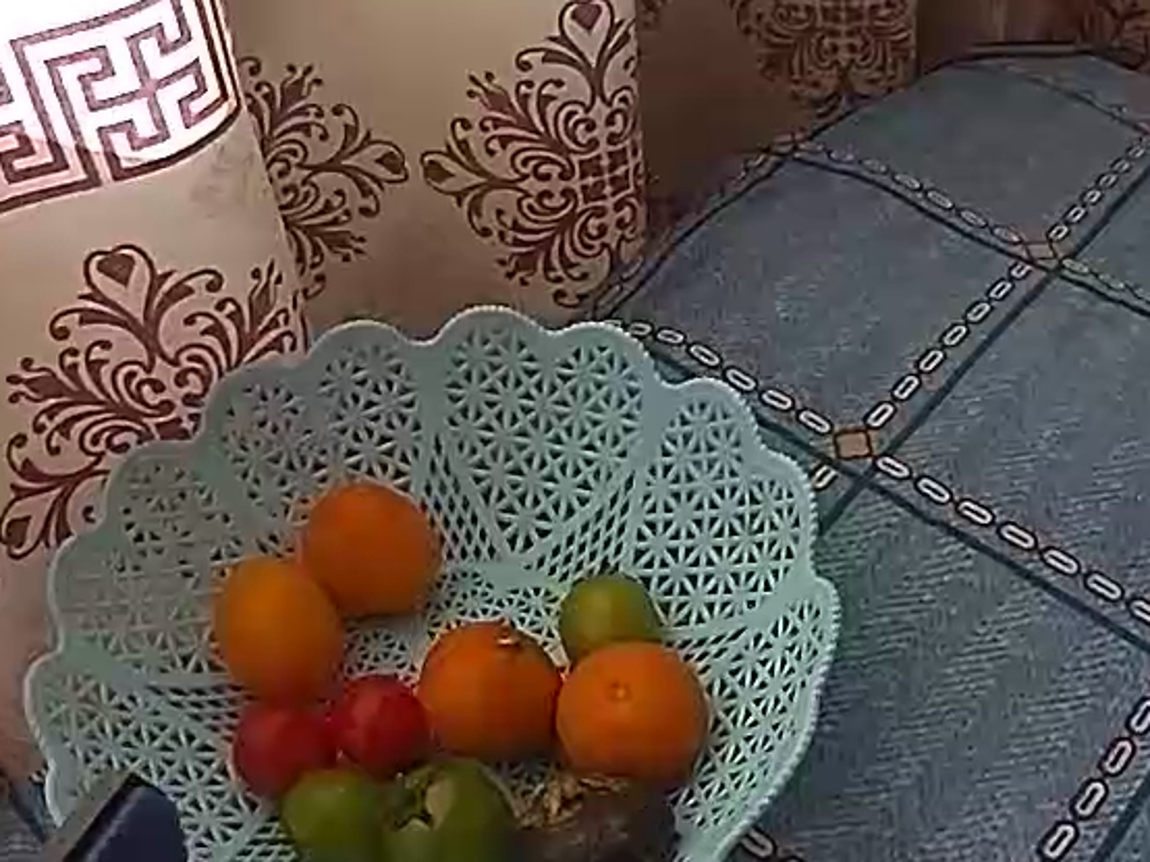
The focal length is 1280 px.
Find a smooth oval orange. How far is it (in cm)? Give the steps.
Position in the image: (630, 707)
Opposite edges: (557, 698), (709, 721)
Apparent size = sqrt((709 - 557)**2 + (721 - 698)**2) = 154 px
Real size ~ 3.9 cm
Distance = focal length * real size / apparent size = 1280 * 3.9 / 154 = 32.4 cm
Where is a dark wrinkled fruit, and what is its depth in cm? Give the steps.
Position in the image: (596, 838)
Opposite edges: (515, 836), (675, 836)
Apparent size = 675 - 515 = 160 px
Real size ~ 3.8 cm
Distance = focal length * real size / apparent size = 1280 * 3.8 / 160 = 30.4 cm
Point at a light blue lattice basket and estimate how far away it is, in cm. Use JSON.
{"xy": [551, 453], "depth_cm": 39.8}
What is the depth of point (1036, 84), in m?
0.587
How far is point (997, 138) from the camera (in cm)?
54.6
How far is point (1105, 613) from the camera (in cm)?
37.0
